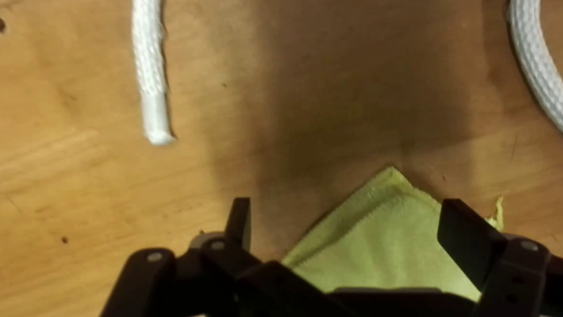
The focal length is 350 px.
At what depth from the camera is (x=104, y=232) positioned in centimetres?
23.2

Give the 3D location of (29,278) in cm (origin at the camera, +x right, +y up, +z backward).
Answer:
(-17.4, -8.3, -24.2)

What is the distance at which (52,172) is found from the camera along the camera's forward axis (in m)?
0.22

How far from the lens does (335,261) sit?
232 millimetres

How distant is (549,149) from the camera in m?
0.21

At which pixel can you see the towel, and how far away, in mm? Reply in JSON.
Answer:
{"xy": [384, 247], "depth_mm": 226}

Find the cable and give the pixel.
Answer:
[149, 58]

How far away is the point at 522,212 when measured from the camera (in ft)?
0.73

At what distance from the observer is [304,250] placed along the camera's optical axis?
23.0cm

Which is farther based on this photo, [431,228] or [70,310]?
[70,310]

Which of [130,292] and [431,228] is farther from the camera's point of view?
[431,228]

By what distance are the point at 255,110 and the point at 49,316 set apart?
209mm

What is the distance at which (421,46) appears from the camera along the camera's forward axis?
0.20 m

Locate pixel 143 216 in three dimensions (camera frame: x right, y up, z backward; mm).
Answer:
(-90, -38, -229)

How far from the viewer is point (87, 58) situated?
0.675 feet

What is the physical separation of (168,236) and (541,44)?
247mm

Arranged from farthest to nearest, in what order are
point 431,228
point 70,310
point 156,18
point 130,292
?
point 70,310 > point 431,228 > point 156,18 > point 130,292

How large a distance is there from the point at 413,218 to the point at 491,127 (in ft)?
0.23

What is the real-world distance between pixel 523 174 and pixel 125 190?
0.25 meters
